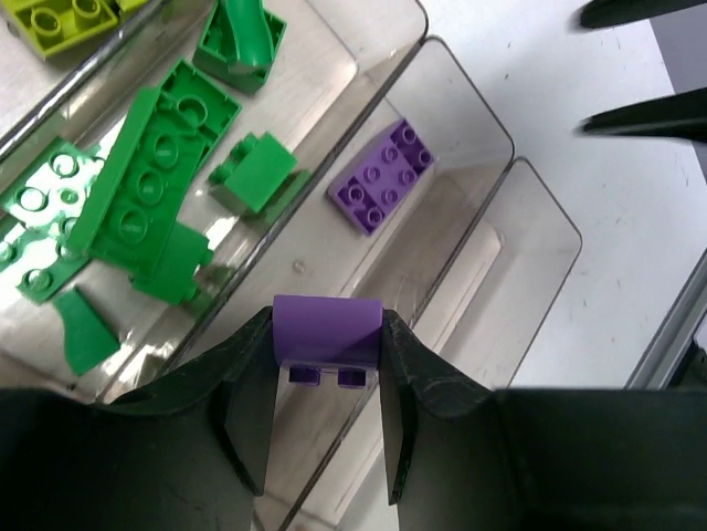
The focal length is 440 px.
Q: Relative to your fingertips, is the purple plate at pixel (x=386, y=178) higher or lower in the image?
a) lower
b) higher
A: b
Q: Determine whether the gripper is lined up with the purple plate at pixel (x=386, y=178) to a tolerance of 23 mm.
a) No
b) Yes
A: a
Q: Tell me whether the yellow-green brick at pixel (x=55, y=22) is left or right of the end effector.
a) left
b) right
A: a
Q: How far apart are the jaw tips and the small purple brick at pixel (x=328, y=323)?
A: 20 mm
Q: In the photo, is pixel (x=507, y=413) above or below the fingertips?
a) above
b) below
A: b
